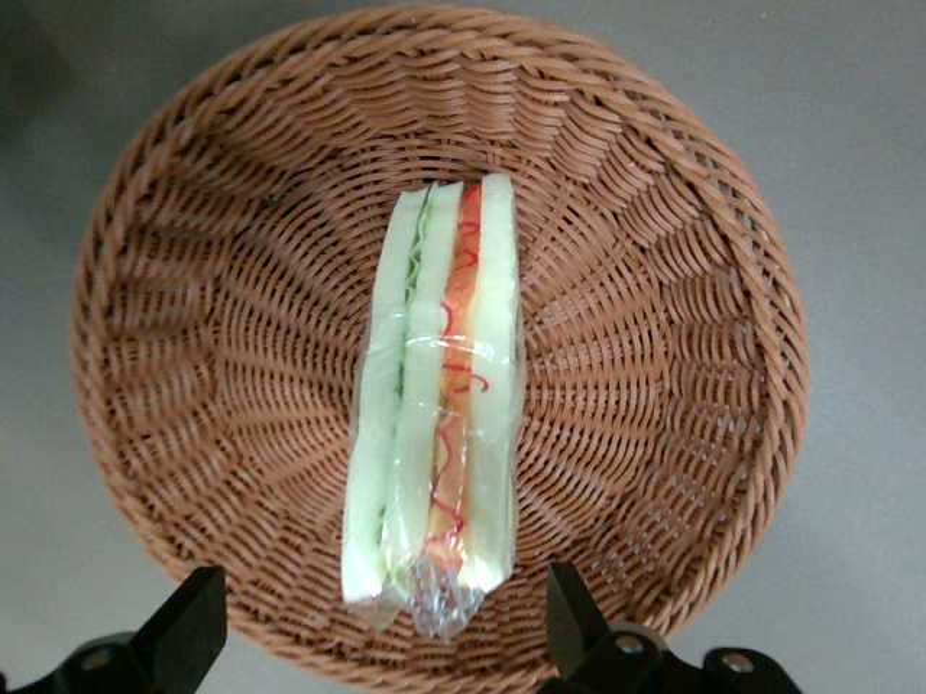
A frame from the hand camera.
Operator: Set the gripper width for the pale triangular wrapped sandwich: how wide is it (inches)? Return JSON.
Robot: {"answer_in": 2.1}
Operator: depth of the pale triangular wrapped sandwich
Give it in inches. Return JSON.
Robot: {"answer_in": 6.9}
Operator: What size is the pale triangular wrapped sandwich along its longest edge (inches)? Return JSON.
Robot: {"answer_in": 6.2}
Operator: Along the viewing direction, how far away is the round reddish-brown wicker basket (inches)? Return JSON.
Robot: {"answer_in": 10.0}
